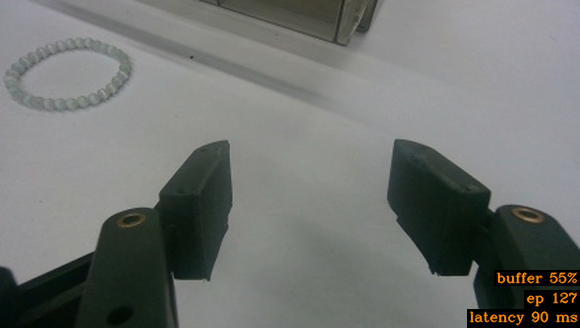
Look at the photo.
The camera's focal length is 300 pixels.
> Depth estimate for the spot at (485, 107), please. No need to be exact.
~191 millimetres
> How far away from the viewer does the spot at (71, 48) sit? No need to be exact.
~193 millimetres
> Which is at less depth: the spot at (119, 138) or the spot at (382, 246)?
the spot at (382, 246)
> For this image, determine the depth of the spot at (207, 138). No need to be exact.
~162 millimetres
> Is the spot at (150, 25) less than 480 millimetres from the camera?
yes
